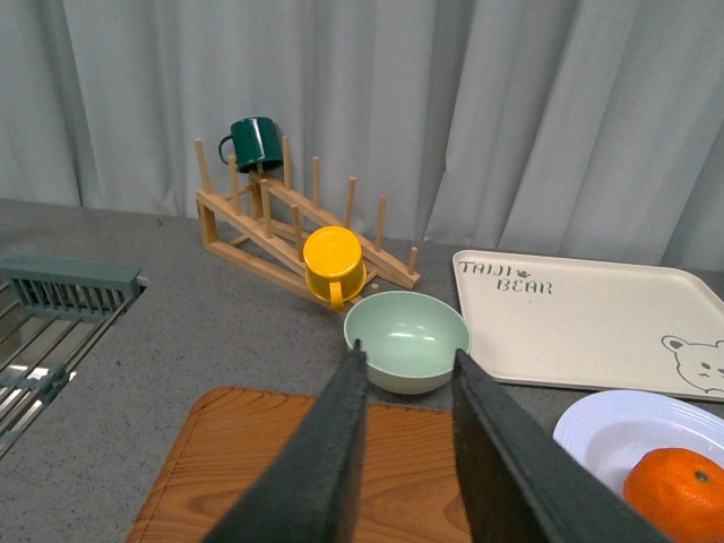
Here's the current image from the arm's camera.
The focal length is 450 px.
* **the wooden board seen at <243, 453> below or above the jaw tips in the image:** below
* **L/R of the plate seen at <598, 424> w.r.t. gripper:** right
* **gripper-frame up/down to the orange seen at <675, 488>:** down 24.1cm
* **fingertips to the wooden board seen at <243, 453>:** 35.4cm
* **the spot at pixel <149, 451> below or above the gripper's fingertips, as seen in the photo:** below
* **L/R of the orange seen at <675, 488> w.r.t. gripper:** right
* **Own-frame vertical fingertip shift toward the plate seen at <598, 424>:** down
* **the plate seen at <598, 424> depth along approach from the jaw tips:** 22.8cm
